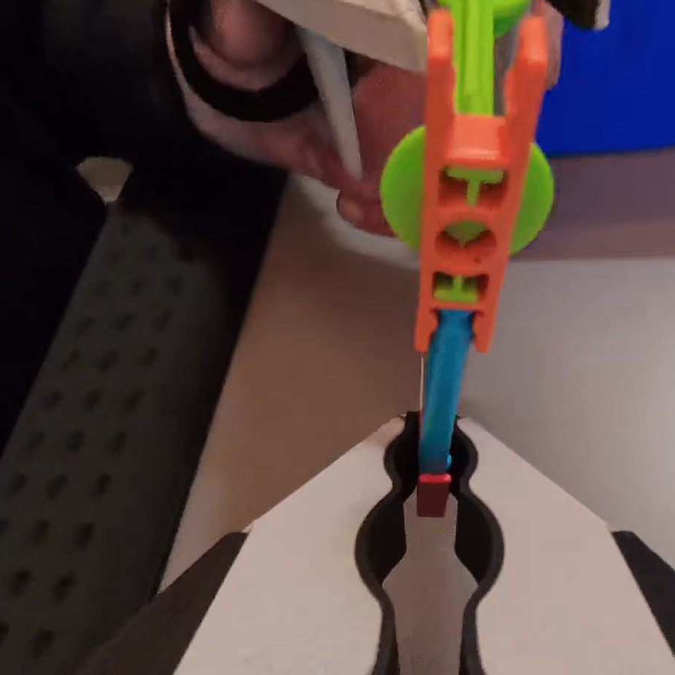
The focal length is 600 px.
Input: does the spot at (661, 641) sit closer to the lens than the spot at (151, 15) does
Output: yes
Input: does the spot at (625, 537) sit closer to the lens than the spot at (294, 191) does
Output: yes
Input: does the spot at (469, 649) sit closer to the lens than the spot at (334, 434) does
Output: yes
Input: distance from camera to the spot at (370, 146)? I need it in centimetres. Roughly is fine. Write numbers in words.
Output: nineteen centimetres
